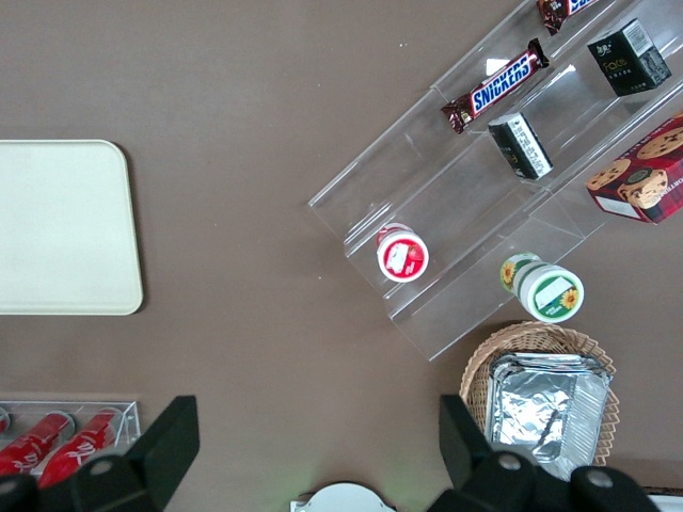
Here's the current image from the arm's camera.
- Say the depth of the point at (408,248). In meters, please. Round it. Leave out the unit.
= 0.41
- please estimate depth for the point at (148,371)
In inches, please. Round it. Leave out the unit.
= 27
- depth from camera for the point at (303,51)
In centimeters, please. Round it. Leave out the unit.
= 55
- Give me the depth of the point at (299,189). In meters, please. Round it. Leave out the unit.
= 0.60
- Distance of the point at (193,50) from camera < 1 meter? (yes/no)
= Yes
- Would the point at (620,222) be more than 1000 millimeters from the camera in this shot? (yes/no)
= No
